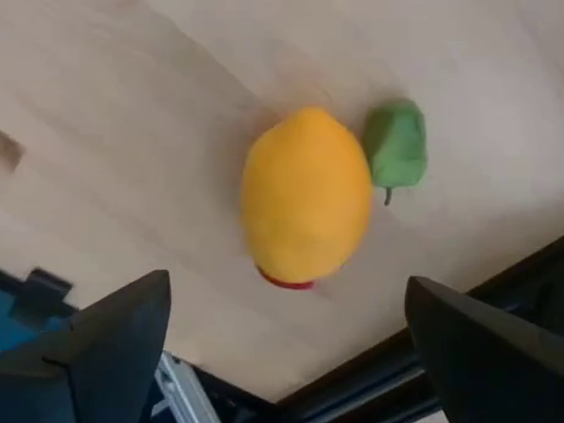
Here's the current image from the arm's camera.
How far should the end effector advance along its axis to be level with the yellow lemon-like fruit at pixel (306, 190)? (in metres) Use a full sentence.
The approach-axis offset between the TCP and the yellow lemon-like fruit at pixel (306, 190) is 0.049 m.
